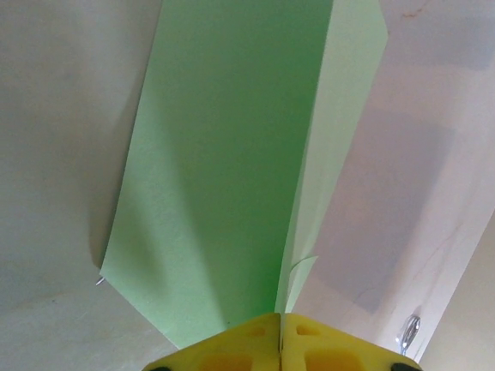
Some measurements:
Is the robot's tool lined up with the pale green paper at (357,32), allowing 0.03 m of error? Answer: No.
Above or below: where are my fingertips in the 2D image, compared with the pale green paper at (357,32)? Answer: Below.
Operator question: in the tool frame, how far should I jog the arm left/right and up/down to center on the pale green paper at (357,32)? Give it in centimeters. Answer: 2.8 right; 7.6 up
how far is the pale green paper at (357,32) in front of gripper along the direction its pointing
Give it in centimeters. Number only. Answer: 7.0
